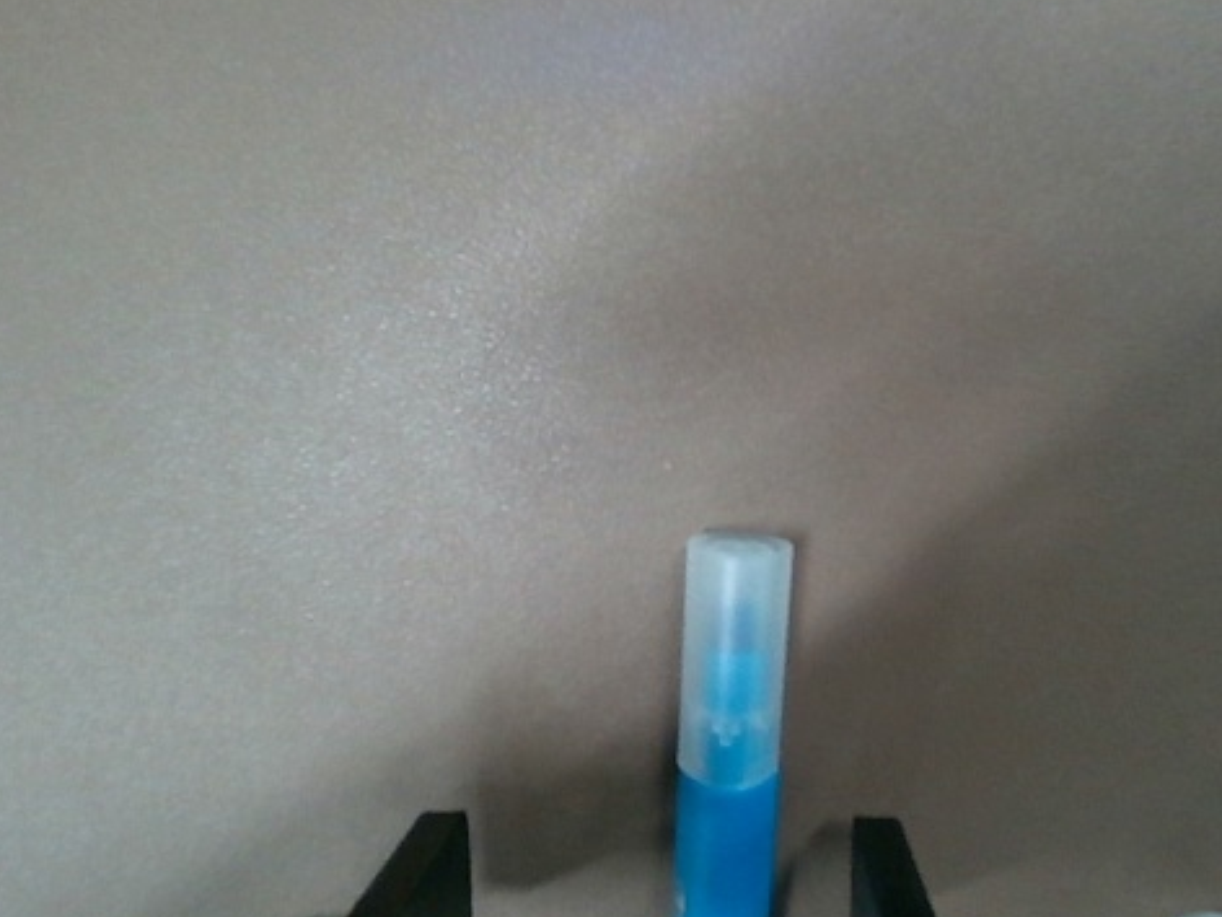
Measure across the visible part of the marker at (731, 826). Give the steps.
Real size ≈ 1.5 cm
Edges: (677, 824), (775, 828)
Size in the image = √((775 − 677)² + (828 − 824)²) = 98 px
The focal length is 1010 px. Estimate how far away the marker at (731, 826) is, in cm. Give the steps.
Distance = focal length × real size ÷ size in the image = 1010 × 1.5 ÷ 98 = 15.5 cm
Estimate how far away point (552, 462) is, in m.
0.153
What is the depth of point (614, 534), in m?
0.154
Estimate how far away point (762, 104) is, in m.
0.142
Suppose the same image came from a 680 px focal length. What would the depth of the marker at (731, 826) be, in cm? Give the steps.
Distance = focal length × real size ÷ size in the image = 680 × 1.5 ÷ 98 = 10.4 cm
